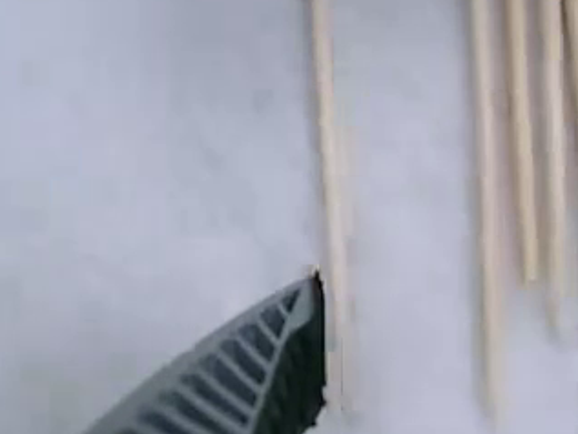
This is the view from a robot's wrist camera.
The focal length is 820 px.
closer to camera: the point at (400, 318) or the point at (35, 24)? the point at (400, 318)
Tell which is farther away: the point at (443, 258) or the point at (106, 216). the point at (106, 216)
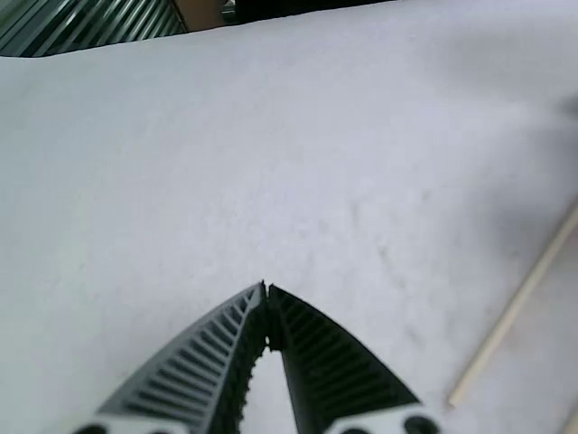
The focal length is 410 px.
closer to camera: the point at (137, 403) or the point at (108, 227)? the point at (137, 403)
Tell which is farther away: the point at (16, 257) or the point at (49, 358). the point at (16, 257)
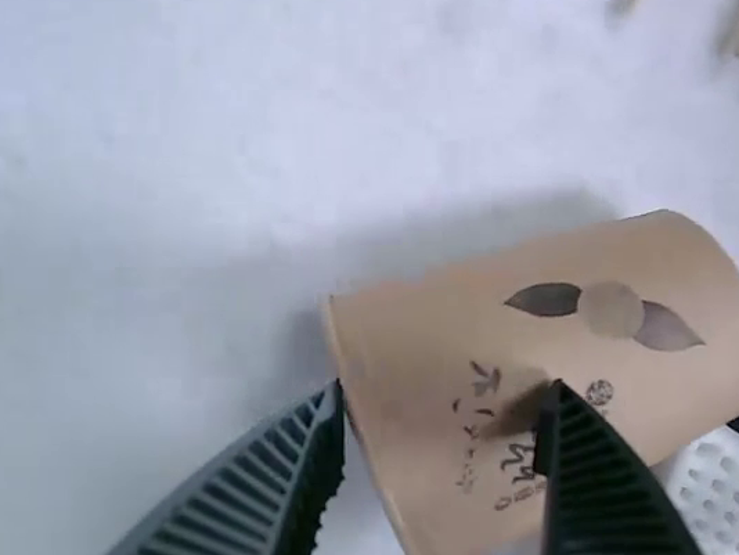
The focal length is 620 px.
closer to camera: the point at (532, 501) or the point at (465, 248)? the point at (532, 501)
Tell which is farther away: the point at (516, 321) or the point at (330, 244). the point at (330, 244)
